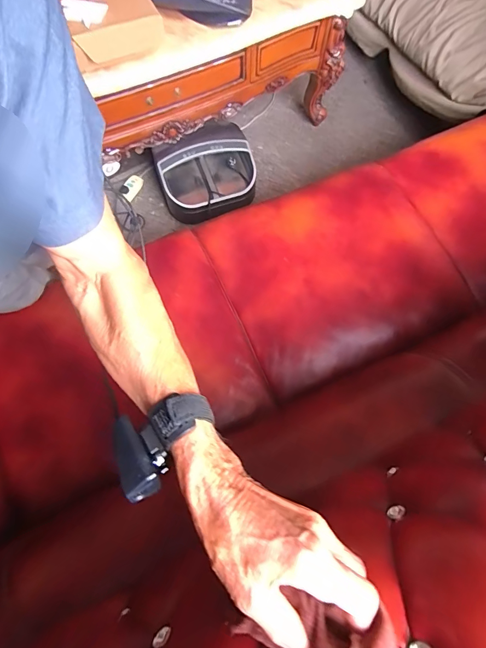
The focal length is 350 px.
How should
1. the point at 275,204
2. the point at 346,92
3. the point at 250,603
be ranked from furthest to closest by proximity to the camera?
the point at 346,92, the point at 275,204, the point at 250,603

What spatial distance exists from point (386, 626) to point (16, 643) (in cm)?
47.7

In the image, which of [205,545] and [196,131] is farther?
[196,131]

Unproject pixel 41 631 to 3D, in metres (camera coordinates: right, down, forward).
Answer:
(-0.261, 0.397, 0.470)

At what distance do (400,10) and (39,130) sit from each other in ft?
5.99

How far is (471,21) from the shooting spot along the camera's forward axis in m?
1.25

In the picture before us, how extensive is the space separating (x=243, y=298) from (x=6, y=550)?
677 mm

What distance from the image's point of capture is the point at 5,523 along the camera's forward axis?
2.182 feet

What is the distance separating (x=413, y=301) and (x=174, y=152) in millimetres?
991

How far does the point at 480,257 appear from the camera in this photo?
38.06 inches

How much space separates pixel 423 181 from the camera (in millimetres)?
1024

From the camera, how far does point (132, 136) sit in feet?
3.96

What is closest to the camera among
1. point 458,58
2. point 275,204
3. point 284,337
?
point 284,337

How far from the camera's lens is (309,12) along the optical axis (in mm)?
1133

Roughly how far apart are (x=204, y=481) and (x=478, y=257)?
102.1 cm

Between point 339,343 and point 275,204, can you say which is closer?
point 339,343

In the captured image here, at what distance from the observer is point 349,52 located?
1620mm

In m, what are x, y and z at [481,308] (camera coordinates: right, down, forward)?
(0.627, -0.041, 0.919)

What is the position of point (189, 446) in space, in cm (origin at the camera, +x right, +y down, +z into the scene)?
(-4.3, 9.8, 28.8)

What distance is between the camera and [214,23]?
100.7 cm

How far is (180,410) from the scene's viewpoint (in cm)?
29.3

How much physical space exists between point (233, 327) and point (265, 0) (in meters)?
1.08
